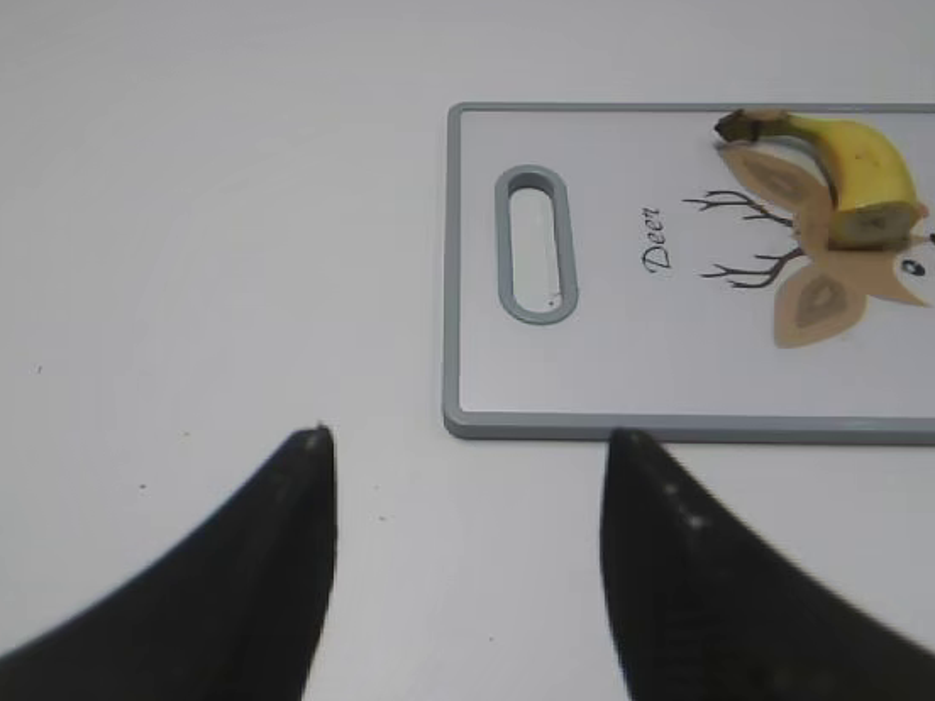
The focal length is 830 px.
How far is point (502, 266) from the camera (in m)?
0.43
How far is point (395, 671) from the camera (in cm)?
31.1
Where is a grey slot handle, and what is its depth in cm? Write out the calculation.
Location: (522, 176)
Endpoints: (496, 246), (572, 242)
Apparent size = sqrt((572 - 496)^2 + (246 - 242)^2) = 76 px
Actual size: about 4.0 cm
Depth = focal length * actual size / apparent size = 830 * 4.0 / 76 = 43.7 cm
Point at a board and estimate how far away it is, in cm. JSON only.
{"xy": [680, 332], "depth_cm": 40.4}
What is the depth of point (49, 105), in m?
0.53
